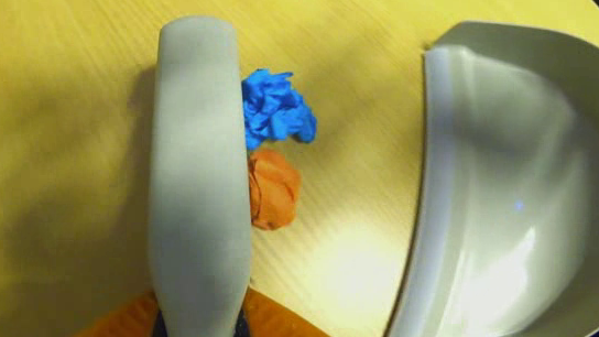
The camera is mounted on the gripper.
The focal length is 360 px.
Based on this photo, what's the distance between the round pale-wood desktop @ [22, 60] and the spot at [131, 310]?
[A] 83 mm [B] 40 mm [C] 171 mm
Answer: C
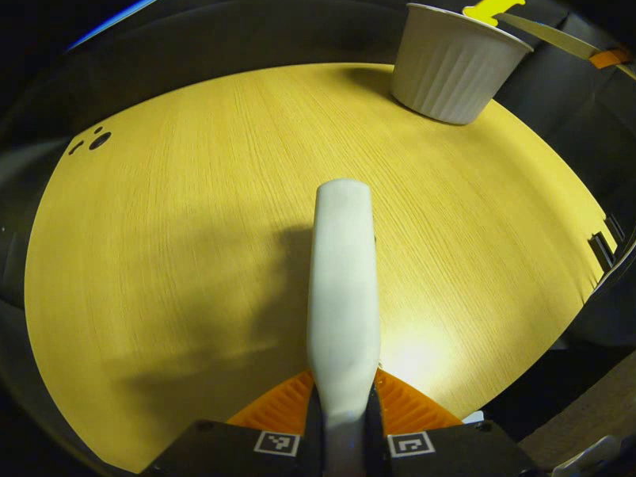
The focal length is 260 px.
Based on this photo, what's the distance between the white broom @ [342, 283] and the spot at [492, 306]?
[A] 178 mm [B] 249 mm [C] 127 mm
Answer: A
